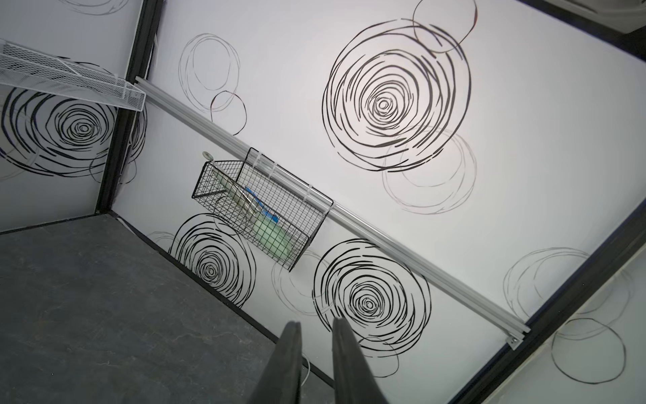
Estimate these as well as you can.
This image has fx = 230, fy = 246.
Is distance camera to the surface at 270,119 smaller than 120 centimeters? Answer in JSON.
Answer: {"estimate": true}
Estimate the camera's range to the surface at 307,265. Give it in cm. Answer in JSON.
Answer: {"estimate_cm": 65.7}
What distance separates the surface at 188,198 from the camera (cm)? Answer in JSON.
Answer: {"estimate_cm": 73.2}
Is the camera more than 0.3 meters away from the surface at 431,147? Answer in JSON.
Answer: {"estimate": true}
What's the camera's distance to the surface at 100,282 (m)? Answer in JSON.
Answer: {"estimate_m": 0.553}
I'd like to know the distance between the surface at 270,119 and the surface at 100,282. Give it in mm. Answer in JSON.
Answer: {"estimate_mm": 568}
